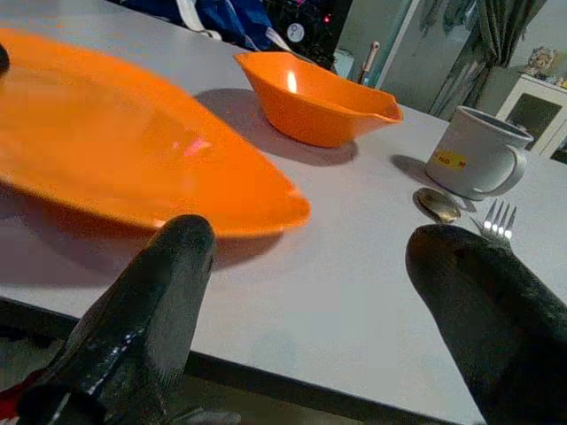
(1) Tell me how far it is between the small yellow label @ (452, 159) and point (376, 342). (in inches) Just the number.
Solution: 10.7
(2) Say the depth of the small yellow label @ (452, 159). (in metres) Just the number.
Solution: 0.377
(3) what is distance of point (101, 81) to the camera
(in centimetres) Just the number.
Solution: 27.6
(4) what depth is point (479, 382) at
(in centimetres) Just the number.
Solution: 7.5
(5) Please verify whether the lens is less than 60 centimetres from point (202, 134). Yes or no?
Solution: Yes
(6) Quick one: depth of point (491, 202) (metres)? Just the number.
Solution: 0.394
